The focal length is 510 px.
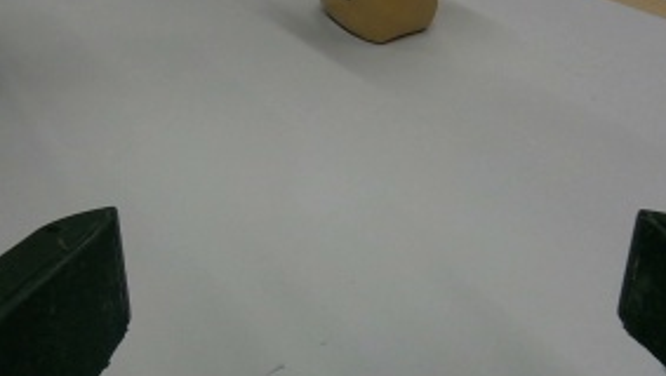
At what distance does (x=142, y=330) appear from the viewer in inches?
7.16

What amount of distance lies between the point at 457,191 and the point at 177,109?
0.508ft

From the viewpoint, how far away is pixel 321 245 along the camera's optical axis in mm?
213

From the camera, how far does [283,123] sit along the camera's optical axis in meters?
0.273

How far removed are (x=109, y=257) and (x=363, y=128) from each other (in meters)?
0.201

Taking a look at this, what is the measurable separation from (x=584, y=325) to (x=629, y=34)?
0.258m

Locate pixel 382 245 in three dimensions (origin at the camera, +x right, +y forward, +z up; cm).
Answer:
(2.1, 21.4, -2.4)

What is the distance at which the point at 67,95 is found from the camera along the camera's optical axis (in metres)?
0.286

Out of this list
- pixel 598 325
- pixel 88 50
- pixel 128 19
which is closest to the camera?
pixel 598 325

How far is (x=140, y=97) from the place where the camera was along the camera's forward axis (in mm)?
287

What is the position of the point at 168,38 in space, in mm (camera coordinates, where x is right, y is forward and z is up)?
(-108, 336, 98)

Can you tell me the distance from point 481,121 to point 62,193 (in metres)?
0.213

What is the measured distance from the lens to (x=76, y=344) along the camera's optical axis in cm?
7.2

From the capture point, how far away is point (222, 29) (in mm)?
347

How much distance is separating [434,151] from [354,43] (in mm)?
116

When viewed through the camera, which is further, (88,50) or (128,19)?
(128,19)

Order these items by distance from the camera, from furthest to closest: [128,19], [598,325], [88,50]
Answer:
[128,19]
[88,50]
[598,325]

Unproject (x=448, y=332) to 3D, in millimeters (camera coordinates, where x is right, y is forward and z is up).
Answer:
(42, 185, -53)

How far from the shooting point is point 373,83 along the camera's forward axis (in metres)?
0.303

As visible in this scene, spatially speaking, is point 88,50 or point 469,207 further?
point 88,50

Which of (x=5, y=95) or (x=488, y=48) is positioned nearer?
(x=5, y=95)

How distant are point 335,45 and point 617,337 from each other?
0.234m

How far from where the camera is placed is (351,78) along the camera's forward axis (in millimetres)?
306
